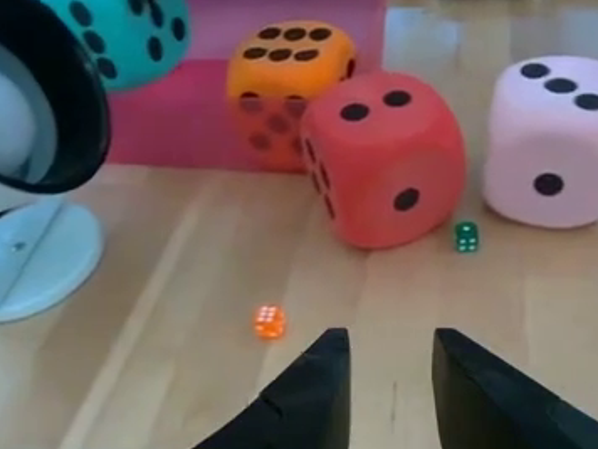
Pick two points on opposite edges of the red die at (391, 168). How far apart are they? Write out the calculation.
Real size ≈ 11.4 cm
Edges: (352, 78), (420, 235)
Size in the image = sqrt((420 - 352)^2 + (235 - 78)^2) = 171 px
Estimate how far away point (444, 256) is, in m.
0.349
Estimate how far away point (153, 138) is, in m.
0.430
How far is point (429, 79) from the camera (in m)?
0.496
